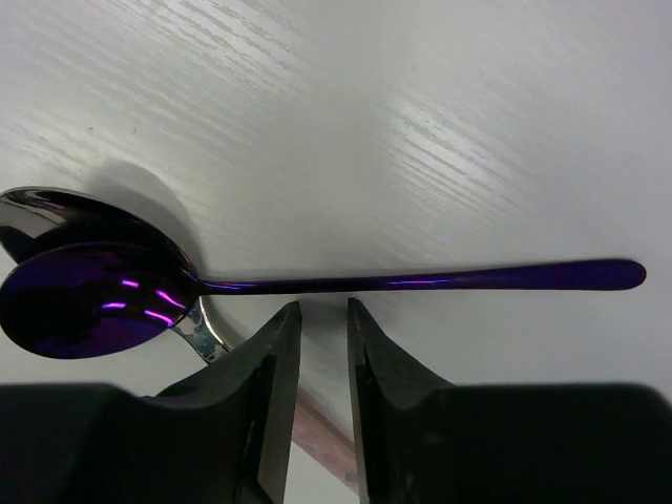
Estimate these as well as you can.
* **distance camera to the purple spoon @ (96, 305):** 129 millimeters
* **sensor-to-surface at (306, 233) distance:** 142 millimeters
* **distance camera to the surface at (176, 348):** 160 millimeters
